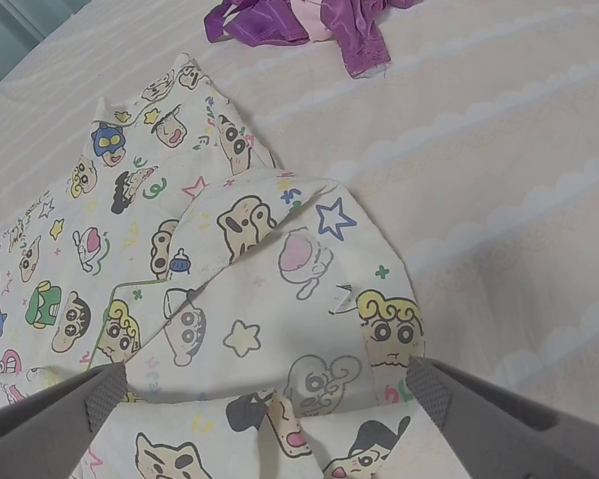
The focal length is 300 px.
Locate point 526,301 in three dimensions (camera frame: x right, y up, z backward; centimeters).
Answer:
(12.7, -3.5, -14.5)

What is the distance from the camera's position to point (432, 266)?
6.50 inches

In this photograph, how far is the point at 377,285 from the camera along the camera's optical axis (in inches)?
6.39

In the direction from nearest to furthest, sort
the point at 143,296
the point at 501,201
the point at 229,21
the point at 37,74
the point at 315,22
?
the point at 501,201, the point at 143,296, the point at 315,22, the point at 229,21, the point at 37,74

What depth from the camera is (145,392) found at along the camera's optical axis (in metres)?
0.17

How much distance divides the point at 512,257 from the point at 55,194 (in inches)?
17.12

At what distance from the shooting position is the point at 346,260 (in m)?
0.18

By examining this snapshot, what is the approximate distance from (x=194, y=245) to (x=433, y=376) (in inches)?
6.36

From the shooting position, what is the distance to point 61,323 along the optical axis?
207 mm

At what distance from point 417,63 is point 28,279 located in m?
0.45

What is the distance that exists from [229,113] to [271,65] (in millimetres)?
96

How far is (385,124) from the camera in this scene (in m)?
0.21

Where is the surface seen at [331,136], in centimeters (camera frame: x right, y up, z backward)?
(2.5, 7.6, -21.4)

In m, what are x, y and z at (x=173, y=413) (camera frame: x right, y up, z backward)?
(-0.061, -0.089, -0.130)

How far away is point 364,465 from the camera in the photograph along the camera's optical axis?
125mm

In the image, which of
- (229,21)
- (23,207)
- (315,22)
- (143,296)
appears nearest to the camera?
(143,296)

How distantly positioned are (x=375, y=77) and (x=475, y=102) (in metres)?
0.08

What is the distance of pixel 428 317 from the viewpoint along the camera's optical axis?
0.16 metres

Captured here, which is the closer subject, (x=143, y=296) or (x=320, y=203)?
(x=320, y=203)

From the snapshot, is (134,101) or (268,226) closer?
(268,226)

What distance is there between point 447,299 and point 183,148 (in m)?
0.23

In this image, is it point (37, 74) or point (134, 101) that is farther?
point (37, 74)

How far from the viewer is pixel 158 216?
0.713 feet
